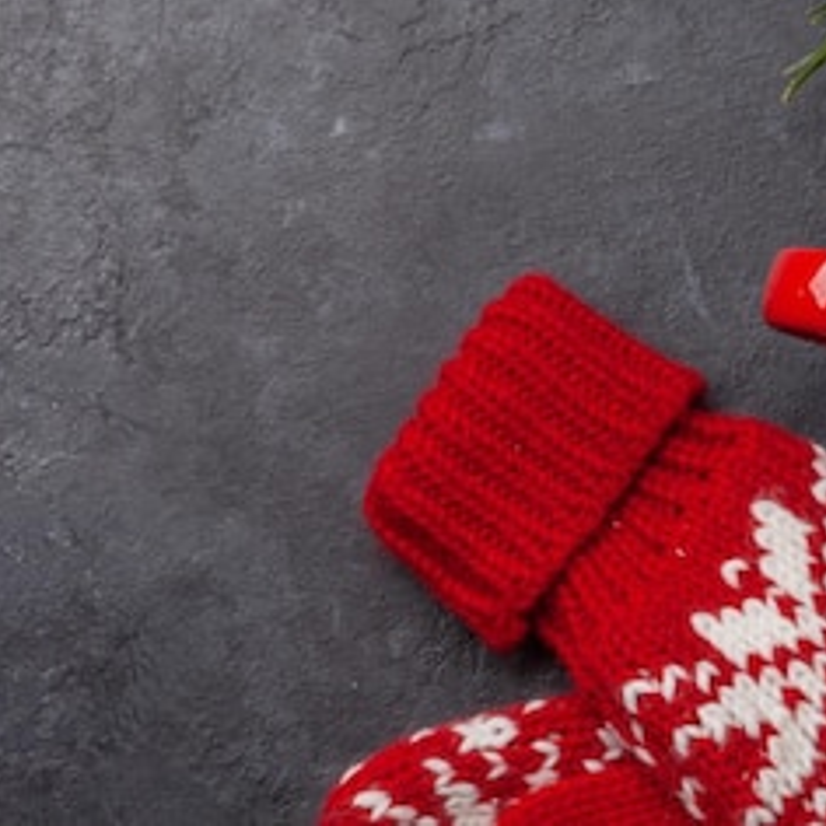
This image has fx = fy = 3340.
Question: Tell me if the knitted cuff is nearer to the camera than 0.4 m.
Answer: no

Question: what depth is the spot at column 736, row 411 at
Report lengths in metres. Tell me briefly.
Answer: 0.873 m.

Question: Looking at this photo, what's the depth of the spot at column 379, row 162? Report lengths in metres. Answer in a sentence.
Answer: Its depth is about 0.880 m.

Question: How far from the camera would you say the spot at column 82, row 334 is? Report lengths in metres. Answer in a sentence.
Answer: The spot at column 82, row 334 sits about 0.878 m away.

